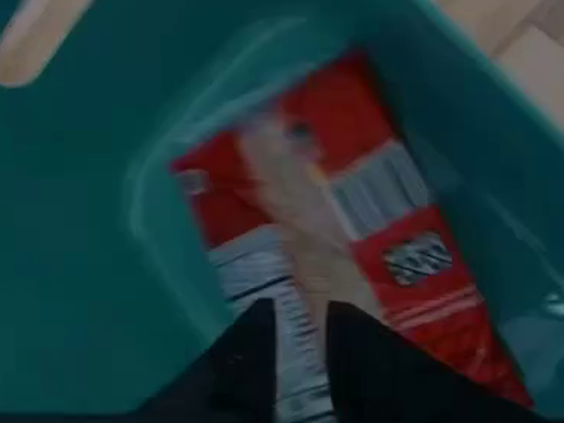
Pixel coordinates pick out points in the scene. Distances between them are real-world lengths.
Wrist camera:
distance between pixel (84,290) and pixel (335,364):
0.152 m.
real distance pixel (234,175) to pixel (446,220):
0.090 m.
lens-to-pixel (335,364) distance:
0.091 m.
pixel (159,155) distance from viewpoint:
0.245 m.
